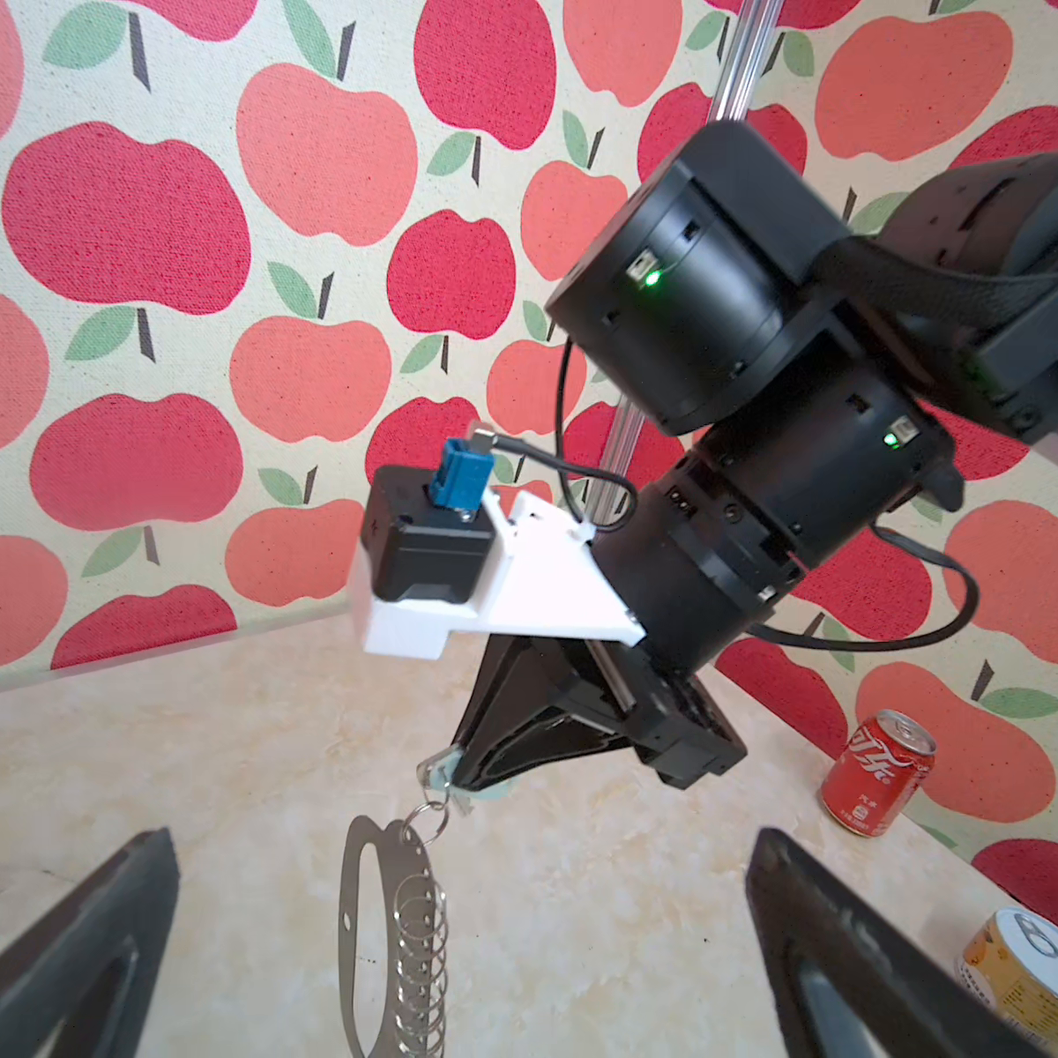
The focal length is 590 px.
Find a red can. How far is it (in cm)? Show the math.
Location: (881, 769)
Edge pixels: (840, 824), (914, 721)
Span in the image = √((914 − 840)² + (824 − 721)²) = 127 px
True span ≈ 12.5 cm
Distance = focal length × true span / span in the image = 590 × 12.5 / 127 = 58.1 cm
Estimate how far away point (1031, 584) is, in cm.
61.8
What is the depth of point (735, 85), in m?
0.799
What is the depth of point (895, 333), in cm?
15.0
